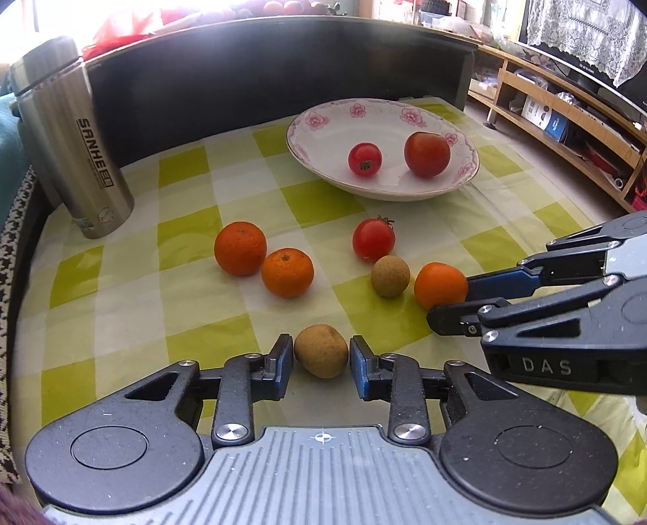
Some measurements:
Input: Suppose a robot must pull the orange near (441, 285), not push it, so it lines up with the image centre. Which side of the orange near (441, 285) should the gripper hold, right or left?
[a] left
[b] right
Output: a
Input: Trading the positions of the orange near (441, 285) and the small brown fruit near (320, 355), which of them, the orange near (441, 285) or the small brown fruit near (320, 355), moves to the left?
[a] the orange
[b] the small brown fruit
Output: a
